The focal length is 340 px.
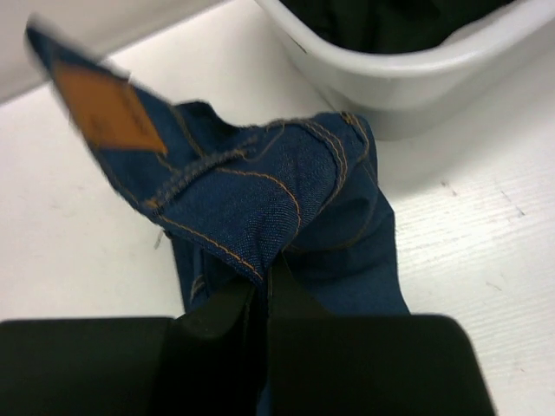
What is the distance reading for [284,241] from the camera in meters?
0.12

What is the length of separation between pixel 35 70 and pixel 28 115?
8.2cm

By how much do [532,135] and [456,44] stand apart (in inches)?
6.76

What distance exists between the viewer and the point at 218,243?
0.11m

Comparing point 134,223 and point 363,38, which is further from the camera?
point 134,223

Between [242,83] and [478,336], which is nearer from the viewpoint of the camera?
[478,336]

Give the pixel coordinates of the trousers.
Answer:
(251, 199)

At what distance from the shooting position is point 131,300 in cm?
36.6

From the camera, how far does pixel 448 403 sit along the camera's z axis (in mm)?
28

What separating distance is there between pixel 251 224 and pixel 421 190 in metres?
0.25

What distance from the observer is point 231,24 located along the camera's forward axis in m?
0.45

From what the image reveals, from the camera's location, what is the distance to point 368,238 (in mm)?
284

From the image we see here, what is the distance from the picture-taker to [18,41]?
18.95 inches

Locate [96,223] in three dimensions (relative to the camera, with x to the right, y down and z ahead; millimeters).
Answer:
(-220, 15, 410)

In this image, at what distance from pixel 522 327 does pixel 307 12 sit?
13.68 inches

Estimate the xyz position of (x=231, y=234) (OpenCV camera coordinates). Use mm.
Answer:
(-16, 8, 116)

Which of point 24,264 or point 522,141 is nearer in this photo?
point 522,141

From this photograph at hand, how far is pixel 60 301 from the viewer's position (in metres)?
0.39
